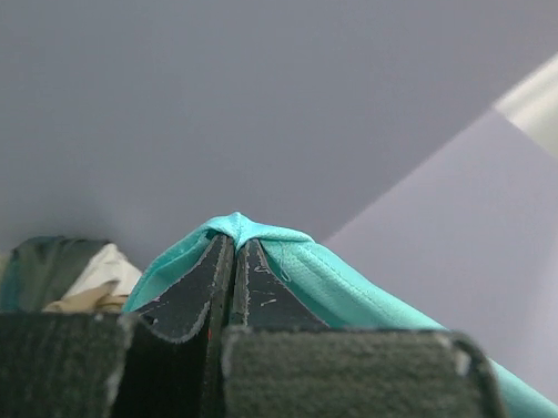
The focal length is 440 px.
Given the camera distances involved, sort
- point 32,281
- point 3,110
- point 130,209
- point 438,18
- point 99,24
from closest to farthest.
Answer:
1. point 99,24
2. point 3,110
3. point 32,281
4. point 438,18
5. point 130,209

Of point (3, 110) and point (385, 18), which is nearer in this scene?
point (3, 110)

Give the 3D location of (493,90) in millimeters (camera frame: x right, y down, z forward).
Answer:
(440, -245, 900)

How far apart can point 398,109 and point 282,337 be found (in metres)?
0.886

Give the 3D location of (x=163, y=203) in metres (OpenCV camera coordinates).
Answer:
(-0.228, -0.011, 0.849)

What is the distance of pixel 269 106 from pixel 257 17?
6.57 inches

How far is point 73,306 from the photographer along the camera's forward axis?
0.695m

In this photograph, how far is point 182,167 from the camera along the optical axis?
80.1 centimetres

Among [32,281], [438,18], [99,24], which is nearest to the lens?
[99,24]

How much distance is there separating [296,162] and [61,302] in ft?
1.639

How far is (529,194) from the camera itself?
871 mm

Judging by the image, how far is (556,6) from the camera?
0.792 m

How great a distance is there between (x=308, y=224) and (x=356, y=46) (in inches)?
17.86

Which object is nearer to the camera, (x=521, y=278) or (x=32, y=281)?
(x=32, y=281)

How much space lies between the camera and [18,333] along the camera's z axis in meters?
0.033

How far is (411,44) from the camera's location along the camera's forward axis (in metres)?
0.755

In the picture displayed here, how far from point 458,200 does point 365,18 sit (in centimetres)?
46.0

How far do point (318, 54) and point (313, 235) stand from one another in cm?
49.2

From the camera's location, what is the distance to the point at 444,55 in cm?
79.3

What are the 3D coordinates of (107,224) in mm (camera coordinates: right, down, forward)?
(-337, 30, 836)

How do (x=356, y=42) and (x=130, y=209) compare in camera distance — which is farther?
(x=130, y=209)

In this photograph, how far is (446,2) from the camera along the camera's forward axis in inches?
27.91

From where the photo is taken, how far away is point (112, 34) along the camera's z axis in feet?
1.932
